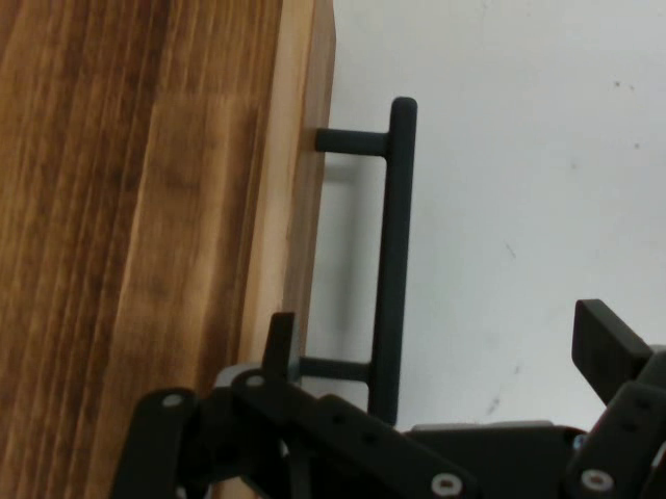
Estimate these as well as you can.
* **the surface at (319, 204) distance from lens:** 400 millimetres.
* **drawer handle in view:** Yes.
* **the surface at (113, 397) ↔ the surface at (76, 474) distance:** 31 millimetres.
